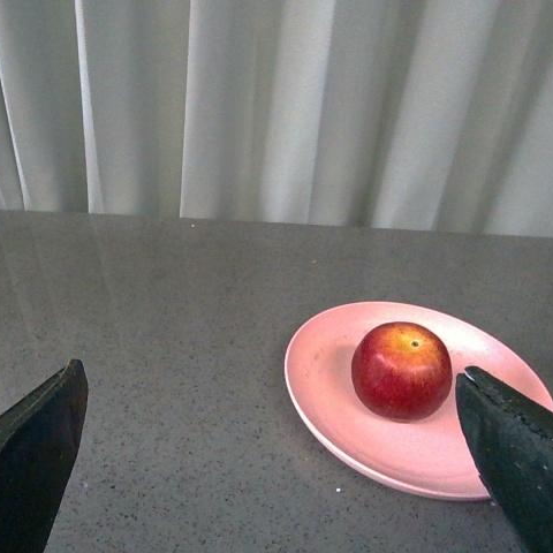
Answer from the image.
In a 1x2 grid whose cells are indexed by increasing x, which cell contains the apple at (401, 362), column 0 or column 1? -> column 1
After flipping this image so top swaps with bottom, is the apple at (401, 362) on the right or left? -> right
